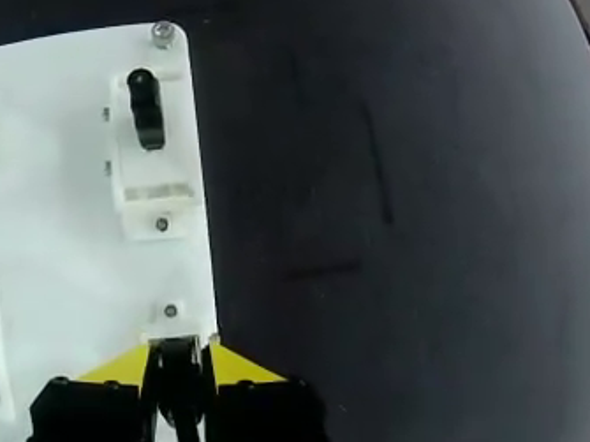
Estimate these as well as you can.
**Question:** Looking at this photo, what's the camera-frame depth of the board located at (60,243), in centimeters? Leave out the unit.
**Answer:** 11.8

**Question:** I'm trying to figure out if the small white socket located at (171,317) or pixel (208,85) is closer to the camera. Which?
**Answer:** small white socket located at (171,317)

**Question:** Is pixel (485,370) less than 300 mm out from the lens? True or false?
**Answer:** true

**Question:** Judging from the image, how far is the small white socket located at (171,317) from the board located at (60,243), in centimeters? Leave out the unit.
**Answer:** 5.1

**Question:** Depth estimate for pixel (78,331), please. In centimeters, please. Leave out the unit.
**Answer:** 11.7

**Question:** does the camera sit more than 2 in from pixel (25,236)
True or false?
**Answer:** true

